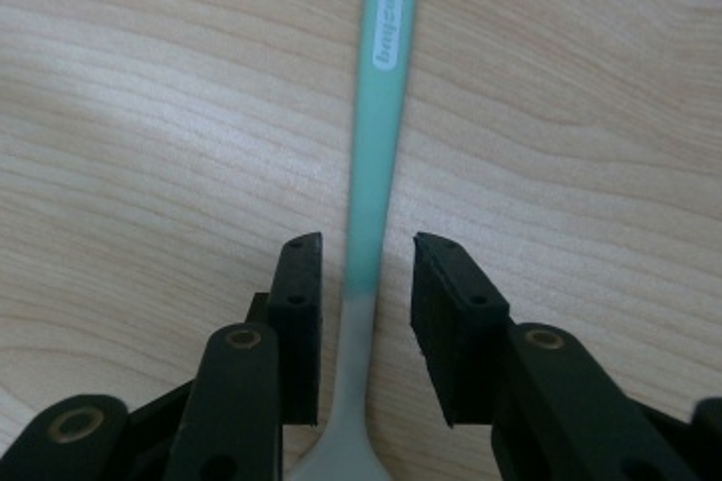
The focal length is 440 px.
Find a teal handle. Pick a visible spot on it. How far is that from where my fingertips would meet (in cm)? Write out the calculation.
Where the fingertips would meet: pixel (366, 265), depth ≈ 11.2 cm
Teal handle: pixel (366, 235), depth ≈ 12.7 cm
Ahead = object depth − fingertip depth = 12.7 − 11.2 = 1.5 cm
Right of the fingertips ≈ 0.1 cm
Down from the fingertips ≈ -0.8 cm
Total distance = √(ahead² + right² + down²) = √(1.5² + 0.1² + (-0.8)²) = 1.7 cm
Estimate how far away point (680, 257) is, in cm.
13.0
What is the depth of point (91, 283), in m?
0.127
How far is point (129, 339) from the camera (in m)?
0.127
